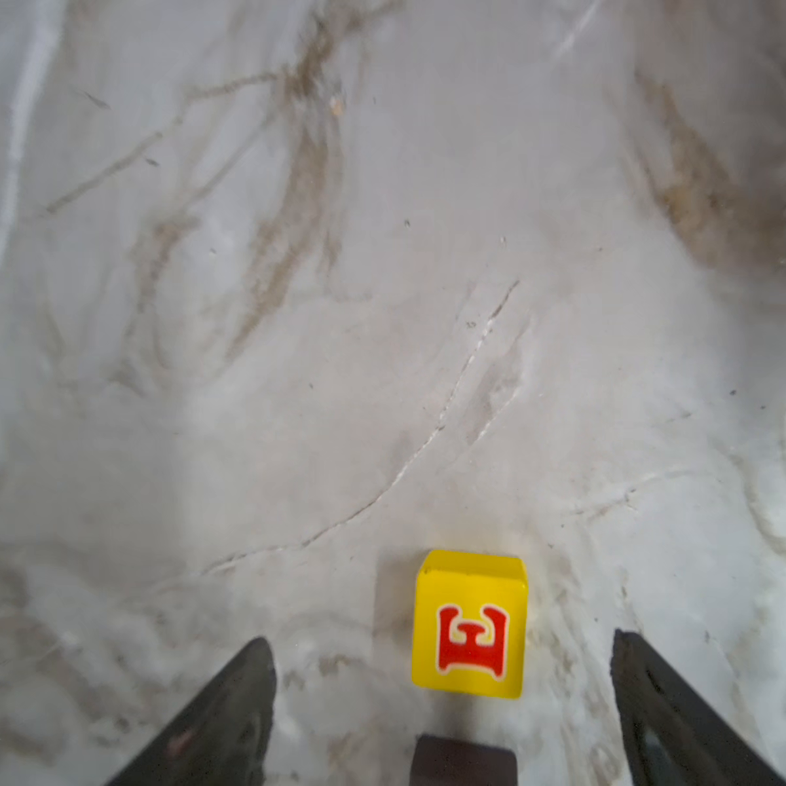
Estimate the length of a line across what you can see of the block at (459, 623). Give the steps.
True size ~ 2.8 cm
Edges: (413, 620), (525, 628)
Size in the image = sqrt((525 - 413)**2 + (628 - 620)**2) = 112 px
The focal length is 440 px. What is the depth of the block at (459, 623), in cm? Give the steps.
Distance = focal length * true size / size in the image = 440 * 2.8 / 112 = 11.0 cm
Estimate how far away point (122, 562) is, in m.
0.144
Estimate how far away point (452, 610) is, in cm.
11.3
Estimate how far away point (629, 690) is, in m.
0.085
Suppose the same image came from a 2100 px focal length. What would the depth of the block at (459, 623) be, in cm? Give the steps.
Distance = focal length * true size / size in the image = 2100 * 2.8 / 112 = 52.5 cm
